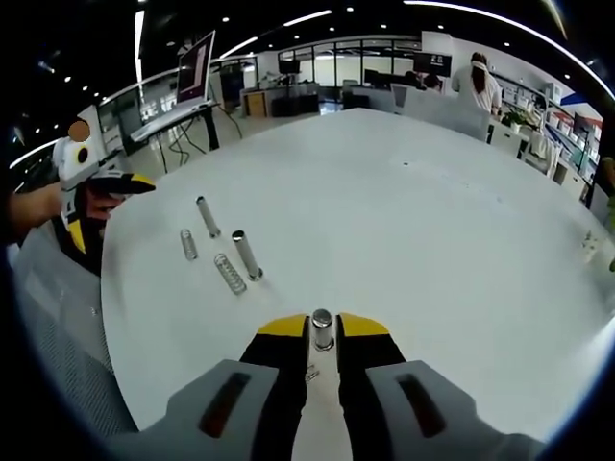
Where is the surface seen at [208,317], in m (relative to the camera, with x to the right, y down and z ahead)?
(-0.102, 0.085, 0.159)

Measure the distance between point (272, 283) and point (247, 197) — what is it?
0.173 metres

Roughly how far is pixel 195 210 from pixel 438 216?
1.234ft

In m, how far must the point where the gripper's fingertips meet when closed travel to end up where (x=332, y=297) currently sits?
0.050

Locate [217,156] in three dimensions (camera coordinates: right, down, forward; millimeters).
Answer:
(-270, -197, 490)

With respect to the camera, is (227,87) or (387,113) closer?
(387,113)

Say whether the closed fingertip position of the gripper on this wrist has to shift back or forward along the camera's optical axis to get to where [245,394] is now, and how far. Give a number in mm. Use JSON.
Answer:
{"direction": "back", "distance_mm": 83}

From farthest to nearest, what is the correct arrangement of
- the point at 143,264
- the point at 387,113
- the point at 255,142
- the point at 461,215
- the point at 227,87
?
1. the point at 227,87
2. the point at 387,113
3. the point at 255,142
4. the point at 461,215
5. the point at 143,264

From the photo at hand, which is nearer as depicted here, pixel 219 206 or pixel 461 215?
pixel 461 215

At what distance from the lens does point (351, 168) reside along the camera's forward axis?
36.6 centimetres

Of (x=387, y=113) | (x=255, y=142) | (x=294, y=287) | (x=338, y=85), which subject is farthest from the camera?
(x=338, y=85)

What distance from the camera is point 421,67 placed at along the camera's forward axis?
226.7 cm

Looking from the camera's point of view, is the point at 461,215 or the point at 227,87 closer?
the point at 461,215

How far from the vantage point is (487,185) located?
323 mm

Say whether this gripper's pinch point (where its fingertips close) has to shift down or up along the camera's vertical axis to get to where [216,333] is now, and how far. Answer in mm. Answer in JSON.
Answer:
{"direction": "down", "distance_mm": 33}

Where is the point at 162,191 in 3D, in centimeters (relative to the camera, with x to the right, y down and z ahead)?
(-35.5, -8.3, 37.0)

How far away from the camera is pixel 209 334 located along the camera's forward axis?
14.6 centimetres

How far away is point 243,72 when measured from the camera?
3.913 metres

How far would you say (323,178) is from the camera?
13.47 inches

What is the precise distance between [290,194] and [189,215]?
0.559 feet

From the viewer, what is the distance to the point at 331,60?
399.1cm

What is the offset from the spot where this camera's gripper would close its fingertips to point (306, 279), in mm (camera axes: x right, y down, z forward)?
(-13, -11, 66)

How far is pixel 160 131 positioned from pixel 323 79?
18.147ft

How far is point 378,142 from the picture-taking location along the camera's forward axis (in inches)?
19.22

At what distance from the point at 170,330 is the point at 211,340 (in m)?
0.052

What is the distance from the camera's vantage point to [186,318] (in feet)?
0.513

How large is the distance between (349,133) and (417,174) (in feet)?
0.962
